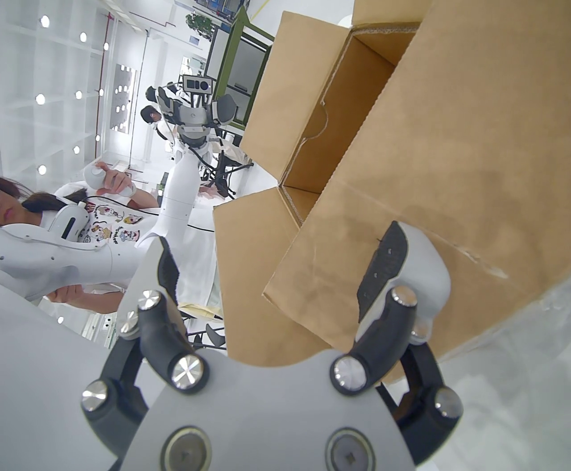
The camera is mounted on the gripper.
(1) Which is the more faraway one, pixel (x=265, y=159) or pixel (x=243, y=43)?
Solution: pixel (x=243, y=43)
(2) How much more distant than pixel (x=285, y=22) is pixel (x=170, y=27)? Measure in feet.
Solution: 14.7 feet
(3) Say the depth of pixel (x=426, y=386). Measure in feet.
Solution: 0.2 feet
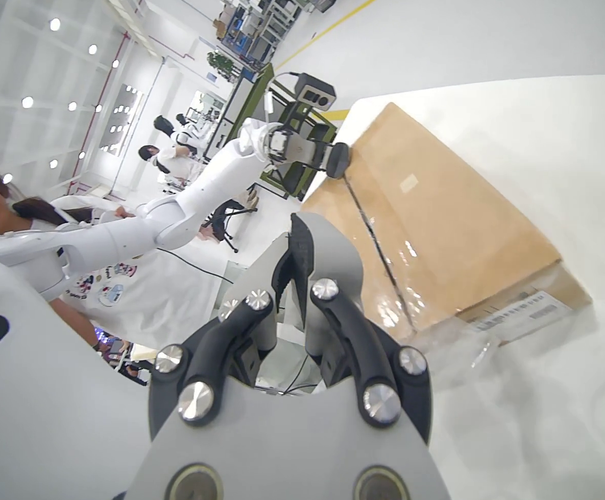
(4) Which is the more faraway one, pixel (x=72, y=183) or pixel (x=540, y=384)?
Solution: pixel (x=72, y=183)
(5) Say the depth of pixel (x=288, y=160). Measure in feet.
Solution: 1.3 feet
